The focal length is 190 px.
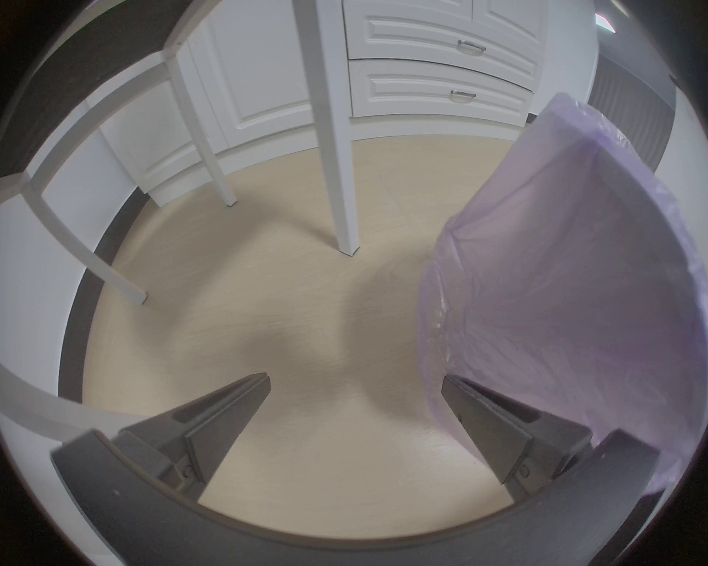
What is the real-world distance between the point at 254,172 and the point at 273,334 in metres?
0.54

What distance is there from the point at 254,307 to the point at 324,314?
0.11 metres

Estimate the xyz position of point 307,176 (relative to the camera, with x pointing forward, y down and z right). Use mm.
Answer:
(457, -283, -121)

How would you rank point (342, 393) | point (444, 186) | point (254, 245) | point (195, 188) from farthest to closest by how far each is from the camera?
point (195, 188)
point (444, 186)
point (254, 245)
point (342, 393)

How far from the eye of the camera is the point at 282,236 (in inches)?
13.74

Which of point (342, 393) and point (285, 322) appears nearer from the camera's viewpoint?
point (342, 393)

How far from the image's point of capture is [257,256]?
1.082ft

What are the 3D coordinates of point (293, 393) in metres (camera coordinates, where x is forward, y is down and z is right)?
(0.213, 0.136, -0.075)

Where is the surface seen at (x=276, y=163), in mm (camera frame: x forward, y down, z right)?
(528, -390, -250)

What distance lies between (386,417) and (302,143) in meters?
0.74

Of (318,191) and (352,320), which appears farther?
(318,191)

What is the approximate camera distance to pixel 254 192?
17.61 inches

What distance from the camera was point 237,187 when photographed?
18.75 inches

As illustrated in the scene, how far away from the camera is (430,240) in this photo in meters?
0.32

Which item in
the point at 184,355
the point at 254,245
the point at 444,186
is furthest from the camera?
the point at 444,186

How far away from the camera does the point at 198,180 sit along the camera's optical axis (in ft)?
1.68

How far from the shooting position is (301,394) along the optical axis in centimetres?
21.2

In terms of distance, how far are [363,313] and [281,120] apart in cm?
60.5

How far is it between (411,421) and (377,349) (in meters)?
0.10

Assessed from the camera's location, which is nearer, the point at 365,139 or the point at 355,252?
the point at 355,252

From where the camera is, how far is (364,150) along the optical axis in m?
0.52

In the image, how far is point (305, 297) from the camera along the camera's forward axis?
27.9 cm

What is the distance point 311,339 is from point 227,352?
0.13m
